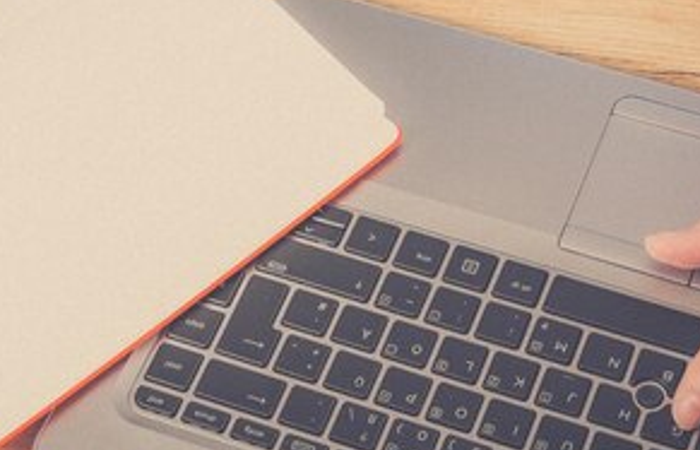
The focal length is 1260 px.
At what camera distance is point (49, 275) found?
0.54 m

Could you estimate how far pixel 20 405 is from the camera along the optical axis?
518 mm

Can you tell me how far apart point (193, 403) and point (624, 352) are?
0.18 m

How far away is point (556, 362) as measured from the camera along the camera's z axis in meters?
0.52

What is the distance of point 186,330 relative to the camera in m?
0.54

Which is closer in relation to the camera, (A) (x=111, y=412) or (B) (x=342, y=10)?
(A) (x=111, y=412)

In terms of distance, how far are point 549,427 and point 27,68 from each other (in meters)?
0.29

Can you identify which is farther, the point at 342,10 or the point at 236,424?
the point at 342,10

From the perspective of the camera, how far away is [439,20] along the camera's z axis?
2.09ft

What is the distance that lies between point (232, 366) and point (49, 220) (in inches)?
4.2

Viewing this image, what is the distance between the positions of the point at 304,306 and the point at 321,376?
3 centimetres

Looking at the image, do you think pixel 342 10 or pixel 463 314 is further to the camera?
pixel 342 10

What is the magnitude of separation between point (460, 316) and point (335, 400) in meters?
0.06

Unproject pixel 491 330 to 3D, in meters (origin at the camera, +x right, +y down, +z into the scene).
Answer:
(0.06, 0.04, 0.53)

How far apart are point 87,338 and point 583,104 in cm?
25

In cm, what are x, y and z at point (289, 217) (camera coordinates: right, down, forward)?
(-3, 0, 56)

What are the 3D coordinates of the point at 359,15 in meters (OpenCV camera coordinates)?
(0.00, -0.10, 0.63)

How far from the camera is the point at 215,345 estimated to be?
1.75ft

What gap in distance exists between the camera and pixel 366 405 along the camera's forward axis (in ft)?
1.69

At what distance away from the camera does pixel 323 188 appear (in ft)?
1.85

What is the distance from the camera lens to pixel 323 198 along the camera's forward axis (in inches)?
22.1
